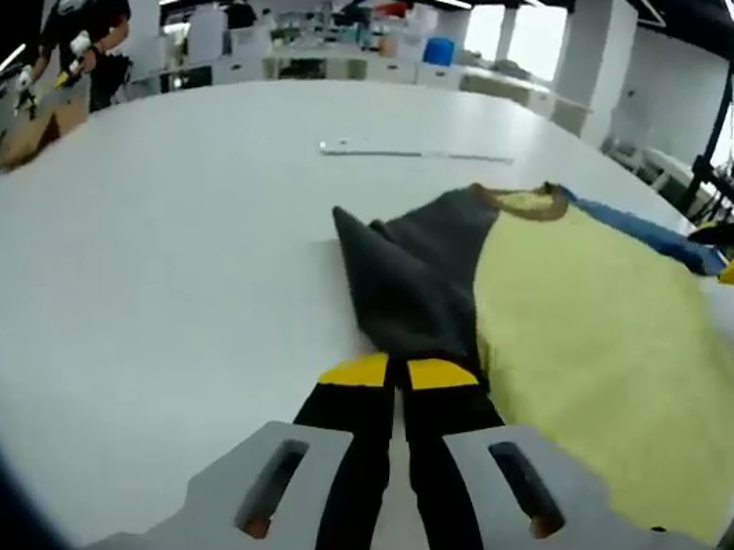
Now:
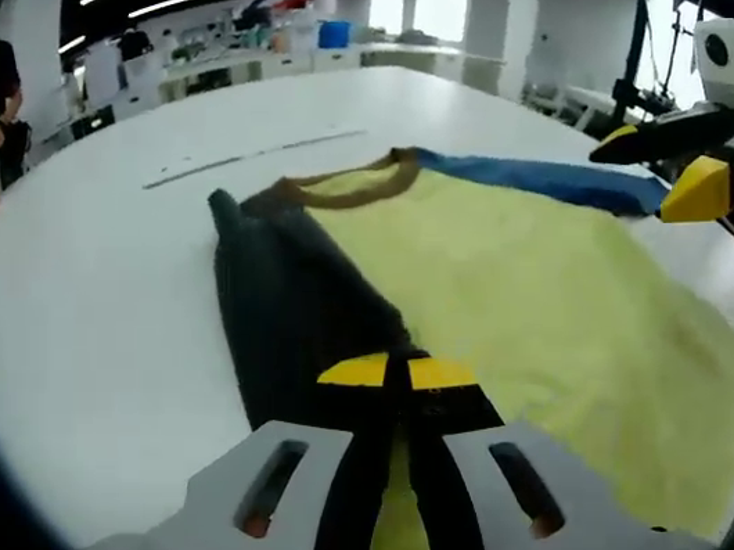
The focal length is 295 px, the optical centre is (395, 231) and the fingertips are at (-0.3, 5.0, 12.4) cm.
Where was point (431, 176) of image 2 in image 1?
[575, 211]
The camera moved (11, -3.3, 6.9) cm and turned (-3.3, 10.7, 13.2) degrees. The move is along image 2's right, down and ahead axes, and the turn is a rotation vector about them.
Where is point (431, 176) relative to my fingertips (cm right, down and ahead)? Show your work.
In image 1: (575, 211)
Lens distortion: too large to triangulate
Depth ≈ 26.6 cm
Right of the camera = (x - centre x) · depth / focal length = (431 - 395) · 26.6 / 295 = 3.2 cm
Down from the camera = (y - centre y) · depth / focal length = (176 - 231) · 26.6 / 295 = -5.0 cm
Offset = (right, down, depth) - fingertips = (3.2, -5.0, 26.6) - (-0.3, 5.0, 12.4) = (3.5, -10.0, 14.2) cm
Would the fingertips close on that exact spot? no
